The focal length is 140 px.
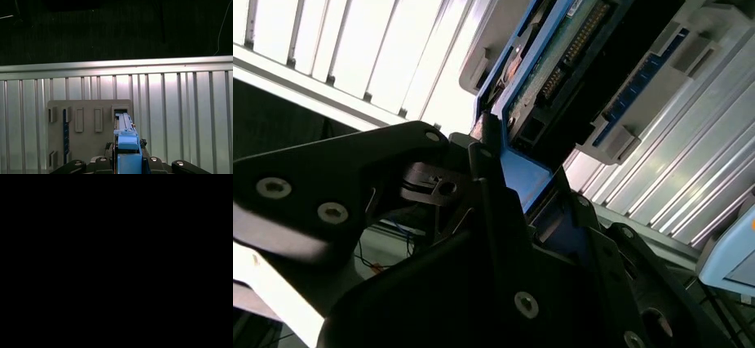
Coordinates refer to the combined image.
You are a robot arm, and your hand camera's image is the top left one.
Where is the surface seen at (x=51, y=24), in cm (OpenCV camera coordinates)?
(-53.6, -53.7, 118.3)

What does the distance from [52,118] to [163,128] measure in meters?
0.266

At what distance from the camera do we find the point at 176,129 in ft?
1.158

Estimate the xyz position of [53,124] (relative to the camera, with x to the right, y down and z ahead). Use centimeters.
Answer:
(-15.3, 8.8, 35.0)

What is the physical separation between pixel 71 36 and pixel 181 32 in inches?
35.40

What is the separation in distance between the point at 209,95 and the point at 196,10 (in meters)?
1.128

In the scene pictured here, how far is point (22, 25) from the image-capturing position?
1.196 m

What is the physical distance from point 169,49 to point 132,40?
1.009ft

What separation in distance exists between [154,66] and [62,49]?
1.022 m

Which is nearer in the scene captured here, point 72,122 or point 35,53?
point 72,122

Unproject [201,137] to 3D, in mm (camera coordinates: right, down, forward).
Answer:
(208, 119, 351)

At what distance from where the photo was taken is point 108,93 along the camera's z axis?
0.356 meters

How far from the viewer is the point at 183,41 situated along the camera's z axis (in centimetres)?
115.4

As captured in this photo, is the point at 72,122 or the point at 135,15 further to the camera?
the point at 135,15

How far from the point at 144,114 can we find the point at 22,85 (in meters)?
0.315

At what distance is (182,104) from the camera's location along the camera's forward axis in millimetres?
354

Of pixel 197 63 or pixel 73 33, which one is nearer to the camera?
pixel 197 63

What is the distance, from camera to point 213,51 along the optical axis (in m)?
1.147

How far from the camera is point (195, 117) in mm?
352

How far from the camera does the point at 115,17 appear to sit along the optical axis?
3.828 ft

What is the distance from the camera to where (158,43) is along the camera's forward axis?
1156 millimetres
